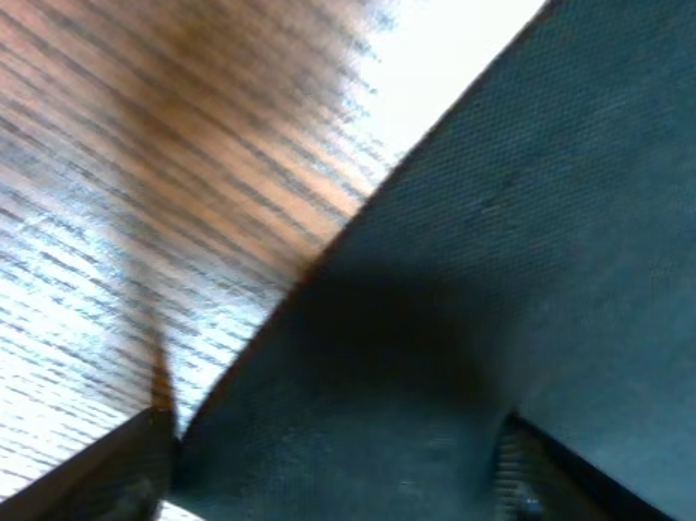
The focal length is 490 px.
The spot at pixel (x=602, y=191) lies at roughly 0.09m from the camera.
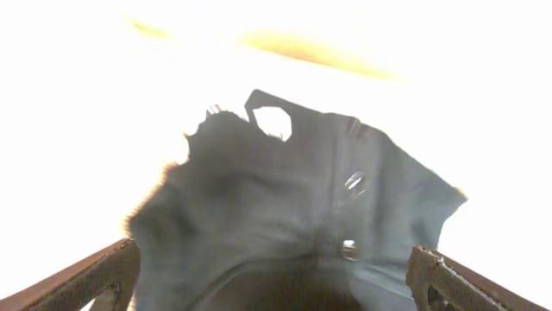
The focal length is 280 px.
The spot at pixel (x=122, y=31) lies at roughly 0.39m from the camera.
